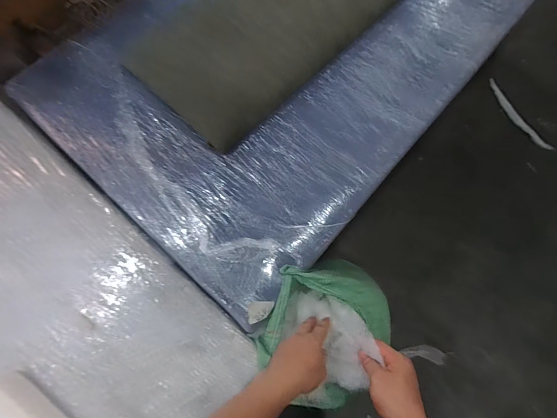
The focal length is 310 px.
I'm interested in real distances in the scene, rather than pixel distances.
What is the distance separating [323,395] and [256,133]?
544 mm

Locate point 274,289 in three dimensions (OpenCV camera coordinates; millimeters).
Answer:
(-7, 159, 612)

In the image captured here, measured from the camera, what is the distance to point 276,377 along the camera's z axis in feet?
1.446

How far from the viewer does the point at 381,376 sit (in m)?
0.458

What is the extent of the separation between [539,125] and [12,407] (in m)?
2.046

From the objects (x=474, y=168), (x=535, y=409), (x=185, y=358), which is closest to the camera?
(x=185, y=358)

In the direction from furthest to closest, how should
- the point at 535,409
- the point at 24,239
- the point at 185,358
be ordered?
1. the point at 535,409
2. the point at 24,239
3. the point at 185,358

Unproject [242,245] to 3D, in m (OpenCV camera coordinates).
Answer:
(-0.074, 0.075, 0.639)

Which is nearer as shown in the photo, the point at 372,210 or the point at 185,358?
the point at 185,358

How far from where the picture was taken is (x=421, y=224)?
1.375 meters

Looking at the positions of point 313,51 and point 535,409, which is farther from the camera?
point 535,409

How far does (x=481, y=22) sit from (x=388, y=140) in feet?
1.507

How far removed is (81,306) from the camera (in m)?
0.622

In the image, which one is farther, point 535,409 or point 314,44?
point 535,409

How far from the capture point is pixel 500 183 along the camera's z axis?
1.288 metres

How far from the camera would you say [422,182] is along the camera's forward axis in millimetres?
1397

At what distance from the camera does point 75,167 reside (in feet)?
2.379

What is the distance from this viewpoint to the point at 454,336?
1239 mm

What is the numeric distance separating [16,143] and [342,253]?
1211 mm

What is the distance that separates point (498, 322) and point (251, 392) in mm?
1219

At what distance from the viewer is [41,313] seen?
62.1 cm

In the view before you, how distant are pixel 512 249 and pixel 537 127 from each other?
62.8cm

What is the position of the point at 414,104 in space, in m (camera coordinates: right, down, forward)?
(0.327, -0.252, 0.748)
